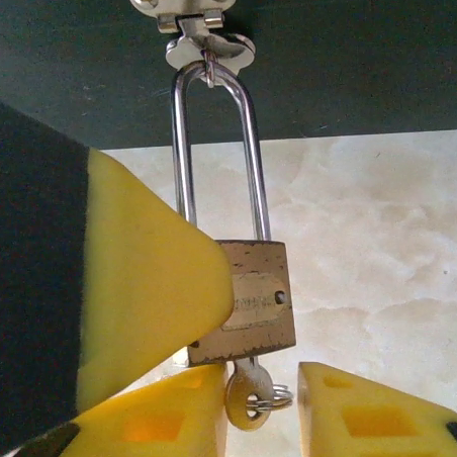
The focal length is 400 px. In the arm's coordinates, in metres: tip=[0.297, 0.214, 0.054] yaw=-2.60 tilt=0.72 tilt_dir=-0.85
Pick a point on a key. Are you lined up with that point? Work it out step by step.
Key: at (248, 401)
Going straight down, the gripper lands at: (264, 382)
Gap right in the image ≈ -0.003 m
Gap up in the image ≈ -0.004 m
Image right, in the arm's axes = (cos(yaw), sin(yaw)) = (cos(-2.60), sin(-2.60)) = (-0.857, -0.516)
Image up, in the arm's axes = (-sin(yaw), cos(yaw)) = (0.516, -0.857)
Move = gap right × image right + gap up × image up = -0.003 × (-0.857, -0.516) + (-0.004) × (0.516, -0.857) = (0.001, 0.005) m
Goal = tip + move = (0.297, 0.214) + (0.001, 0.005) = (0.298, 0.219) m
Distance to move = √(0.001² + 0.005²) = 0.005 m
Lined up (within 0.02 m)? 0.005 < 0.02, so yes
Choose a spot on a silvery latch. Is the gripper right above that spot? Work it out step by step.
Silvery latch: at (194, 31)
Going straight down, the gripper lands at: (264, 382)
Gap right in the image ≈ -0.012 m
Gap up in the image ≈ 0.079 m
Image right, in the arm's axes = (cos(yaw), sin(yaw)) = (cos(-2.60), sin(-2.60)) = (-0.857, -0.516)
Image up, in the arm's axes = (-sin(yaw), cos(yaw)) = (0.516, -0.857)
Move = gap right × image right + gap up × image up = -0.012 × (-0.857, -0.516) + 0.079 × (0.516, -0.857) = (0.051, -0.062) m
Goal = tip + move = (0.297, 0.214) + (0.051, -0.062) = (0.348, 0.152) m
Distance to move = √(0.051² + (-0.062)²) = 0.080 m
Lined up (within 0.02 m)? 0.080 ≥ 0.02, so no
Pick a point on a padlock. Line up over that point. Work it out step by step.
Padlock: at (248, 303)
Going straight down, the gripper lands at: (264, 382)
Gap right in the image ≈ -0.001 m
Gap up in the image ≈ 0.017 m
Image right, in the arm's axes = (cos(yaw), sin(yaw)) = (cos(-2.60), sin(-2.60)) = (-0.857, -0.516)
Image up, in the arm's axes = (-sin(yaw), cos(yaw)) = (0.516, -0.857)
Move = gap right × image right + gap up × image up = -0.001 × (-0.857, -0.516) + 0.017 × (0.516, -0.857) = (0.010, -0.014) m
Goal = tip + move = (0.297, 0.214) + (0.010, -0.014) = (0.307, 0.200) m
Distance to move = √(0.010² + (-0.014)²) = 0.017 m
Lined up to begin with (within 0.02 m)? 0.017 < 0.02, so yes
